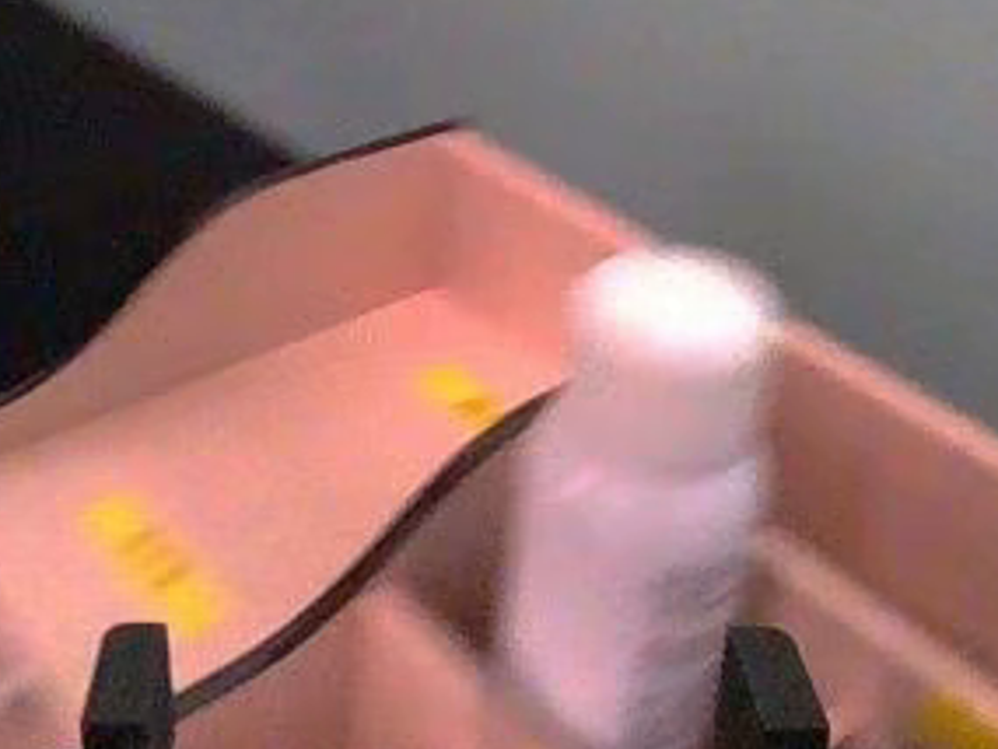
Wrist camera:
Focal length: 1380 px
Question: The bottle located at (646,477): how wide?
Answer: Somewhere near 1.7 inches.

Question: For my lab report, what is the width of the white cap located at (677,327)?
Answer: Maybe 1.3 inches.

Question: distance from camera to the bottle located at (646,477)?
Answer: Roughly 9.2 inches from the viewpoint.

